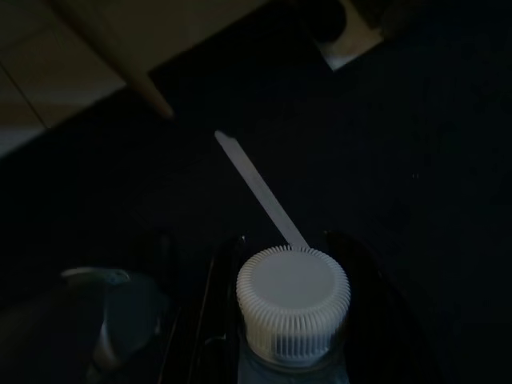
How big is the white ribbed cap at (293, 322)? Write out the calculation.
Actual size ≈ 2.8 cm
Opposite edges: (293, 246), (293, 366)
Size in the image = 366 − 246 = 120 px
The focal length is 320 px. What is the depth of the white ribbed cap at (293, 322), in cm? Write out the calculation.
Distance from the camera = focal length × actual size / size in the image = 320 × 2.8 / 120 = 7.5 cm
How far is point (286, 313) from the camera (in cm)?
6.6
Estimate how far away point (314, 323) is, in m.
0.065
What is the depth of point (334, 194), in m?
0.663
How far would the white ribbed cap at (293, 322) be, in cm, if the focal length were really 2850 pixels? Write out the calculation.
Distance from the camera = focal length × actual size / size in the image = 2850 × 2.8 / 120 = 66.5 cm
